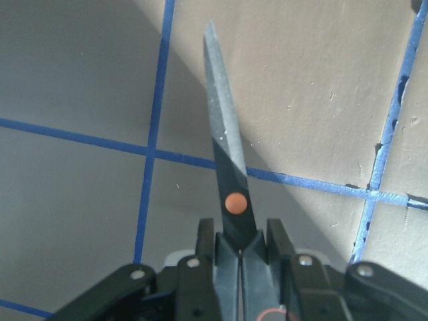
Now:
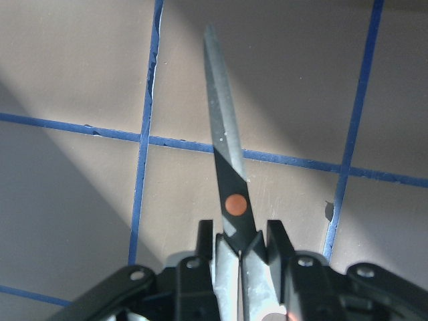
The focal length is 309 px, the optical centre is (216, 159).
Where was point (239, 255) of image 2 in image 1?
moved
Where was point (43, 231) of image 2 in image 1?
[56, 42]
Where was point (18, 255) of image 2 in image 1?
[26, 74]
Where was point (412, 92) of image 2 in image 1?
out of view
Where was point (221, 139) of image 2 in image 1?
moved
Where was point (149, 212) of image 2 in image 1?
[185, 10]
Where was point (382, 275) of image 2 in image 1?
on the gripper
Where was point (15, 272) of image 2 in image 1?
[23, 96]
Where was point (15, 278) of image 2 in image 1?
[22, 103]
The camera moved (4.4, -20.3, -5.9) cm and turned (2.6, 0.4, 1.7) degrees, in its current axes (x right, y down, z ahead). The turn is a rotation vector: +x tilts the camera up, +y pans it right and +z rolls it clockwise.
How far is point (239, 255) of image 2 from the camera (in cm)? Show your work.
In image 1: it moved, so can't triangulate
Depth ≈ 13.8 cm
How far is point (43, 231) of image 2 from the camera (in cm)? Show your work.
In image 1: (56, 42)
Lens distortion: small
With the camera's turn undone = (56, 42) rotated by (-2.6, -0.4, -1.7) degrees = (53, 62)
Parallax in y = 62 - 231 = -169 px
Pixels from centre = 62 - 159 = -97 px
Depth = (focal length × move down - pixels from centre × move ahead) / parallax = (309 × (-20.3) - (-97) × (-5.9)) / (-169) = (-6272.7 - 572.3) / (-169) = -6845 / (-169) = 40.5 cm
